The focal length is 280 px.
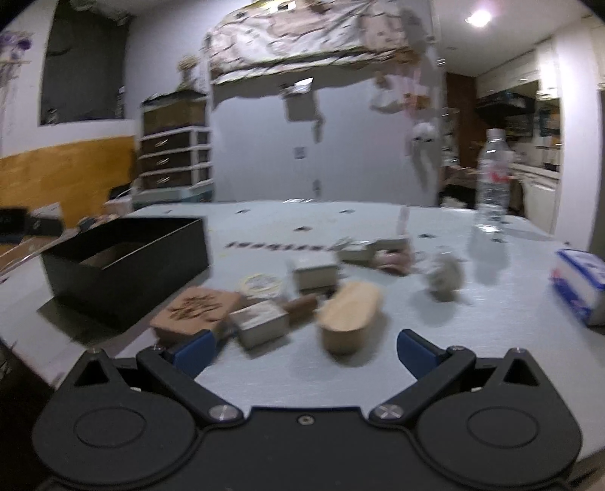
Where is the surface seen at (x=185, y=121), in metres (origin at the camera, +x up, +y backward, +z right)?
(0.646, -1.087, -0.567)

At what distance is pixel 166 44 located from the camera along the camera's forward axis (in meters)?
1.082

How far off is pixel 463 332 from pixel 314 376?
142 mm

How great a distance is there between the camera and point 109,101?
1.123 m

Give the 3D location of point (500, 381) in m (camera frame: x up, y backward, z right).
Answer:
(-0.034, -0.060, 0.054)

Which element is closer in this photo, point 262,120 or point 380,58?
point 380,58

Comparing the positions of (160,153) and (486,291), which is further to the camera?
(160,153)

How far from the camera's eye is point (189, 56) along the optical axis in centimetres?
101.9

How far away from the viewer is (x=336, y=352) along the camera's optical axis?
21.1 cm

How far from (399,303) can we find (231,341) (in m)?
0.169

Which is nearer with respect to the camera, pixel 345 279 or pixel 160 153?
pixel 345 279

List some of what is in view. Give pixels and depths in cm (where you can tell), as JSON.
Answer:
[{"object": "engraved wooden coaster", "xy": [197, 308], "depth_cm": 23.6}, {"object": "clear bottle", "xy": [492, 181]}, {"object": "brown cylinder", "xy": [301, 305], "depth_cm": 24.5}, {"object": "small grey block", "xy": [261, 324], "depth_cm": 21.7}, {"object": "oval wooden box", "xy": [349, 315], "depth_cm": 21.7}]

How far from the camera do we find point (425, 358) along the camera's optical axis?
0.318ft

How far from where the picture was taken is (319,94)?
112.7 centimetres

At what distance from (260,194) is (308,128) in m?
0.405

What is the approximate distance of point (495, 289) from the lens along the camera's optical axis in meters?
0.289

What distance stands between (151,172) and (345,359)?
1348mm

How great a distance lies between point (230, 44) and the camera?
103.9 cm
